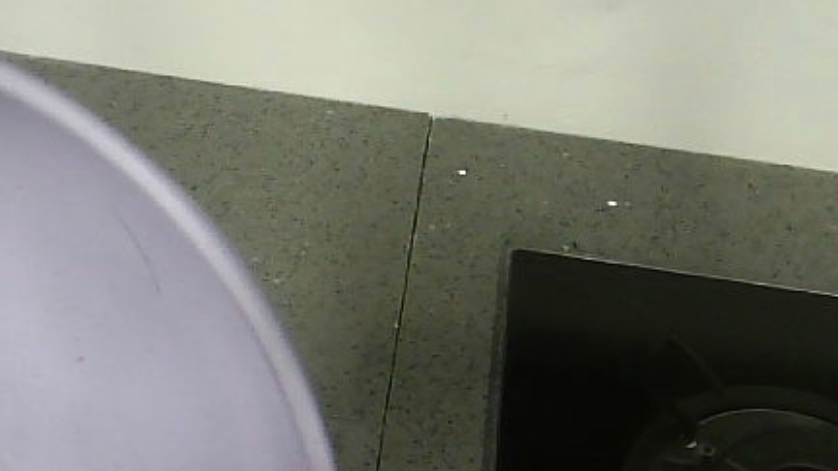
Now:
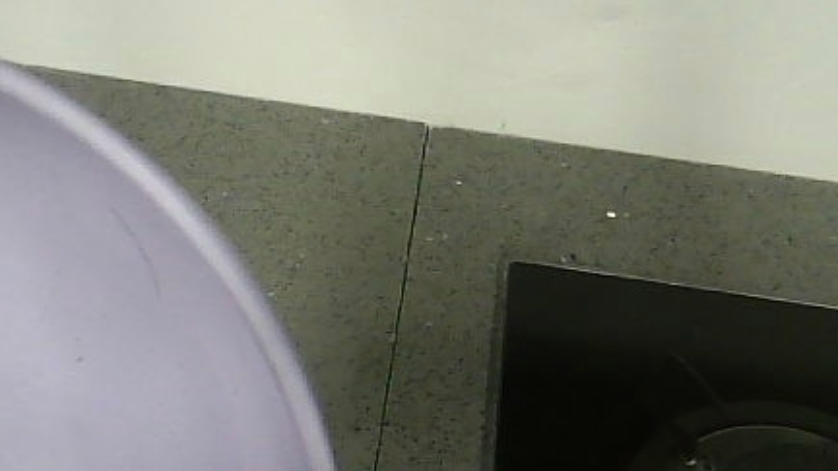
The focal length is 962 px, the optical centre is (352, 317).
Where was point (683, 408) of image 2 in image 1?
[683, 392]
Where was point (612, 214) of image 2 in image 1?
[613, 203]
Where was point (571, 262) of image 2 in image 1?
[572, 250]
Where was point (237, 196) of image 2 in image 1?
[243, 185]
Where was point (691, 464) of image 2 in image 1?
[691, 446]
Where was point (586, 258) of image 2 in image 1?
[588, 246]
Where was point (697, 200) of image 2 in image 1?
[697, 189]
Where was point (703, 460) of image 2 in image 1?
[703, 442]
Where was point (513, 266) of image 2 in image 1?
[515, 254]
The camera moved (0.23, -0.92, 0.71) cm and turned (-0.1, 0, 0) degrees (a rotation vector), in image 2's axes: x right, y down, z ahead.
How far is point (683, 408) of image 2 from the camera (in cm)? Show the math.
Match in image 1: (683, 392)
Lens distortion: small
Without the rotation = (683, 392) rotated by (0.1, 0, 0) degrees = (683, 390)
Parallax in y = 390 − 408 = -18 px
Pixels from centre = 390 − 317 = 73 px
Depth = (focal length × move down − pixels from centre × move ahead) ÷ parallax = (962 × (-0.92) − 73 × 0.71) ÷ (-18) = (-885.04 − 51.83) ÷ (-18) = -936.87 ÷ (-18) = 52.0 cm
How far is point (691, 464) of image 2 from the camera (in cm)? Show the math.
Match in image 1: (691, 446)
Lens distortion: small
Without the rotation = (691, 446) rotated by (0.1, 0, 0) degrees = (691, 444)
Parallax in y = 444 − 464 = -20 px
Pixels from centre = 444 − 317 = 127 px
Depth = (focal length × move down − pixels from centre × move ahead) ÷ parallax = (962 × (-0.92) − 127 × 0.71) ÷ (-20) = (-885.04 − 90.17) ÷ (-20) = -975.21 ÷ (-20) = 48.8 cm
